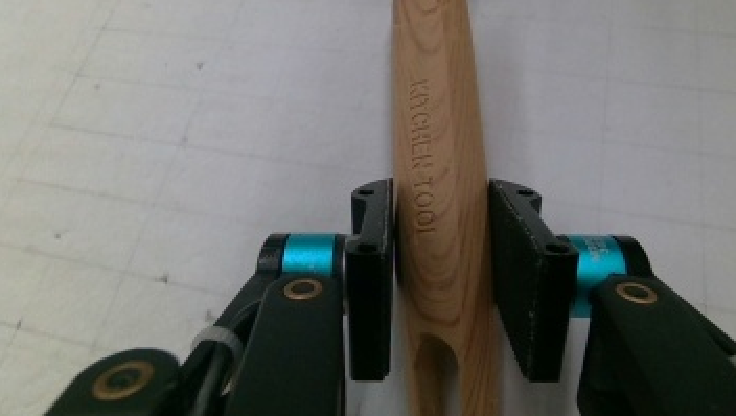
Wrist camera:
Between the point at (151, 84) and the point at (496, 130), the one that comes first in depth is the point at (496, 130).
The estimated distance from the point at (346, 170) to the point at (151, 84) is 7.4 centimeters.
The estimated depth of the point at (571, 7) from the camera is 13.3 centimeters.
